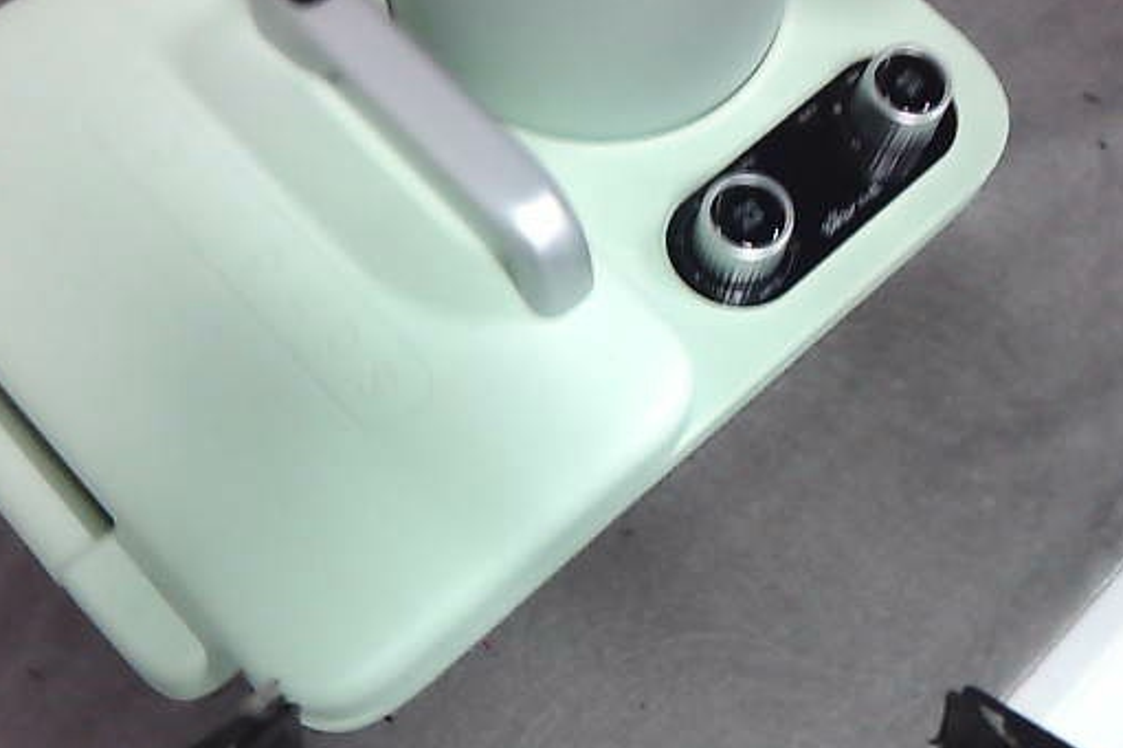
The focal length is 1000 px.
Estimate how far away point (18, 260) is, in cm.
30.2
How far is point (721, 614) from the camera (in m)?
0.38
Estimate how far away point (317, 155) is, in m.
0.32
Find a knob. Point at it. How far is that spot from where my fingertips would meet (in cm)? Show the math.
Where the fingertips would meet: pixel (633, 725), depth ≈ 12.3 cm
Knob: pixel (899, 104), depth ≈ 36.4 cm
Forward = object depth − fingertip depth = 36.4 − 12.3 = 24.1 cm
Right of the fingertips ≈ 9.9 cm
Down from the fingertips ≈ -16.8 cm
Total distance = √(forward² + right² + down²) = √(24.1² + 9.9² + (-16.8)²) = 31.0 cm
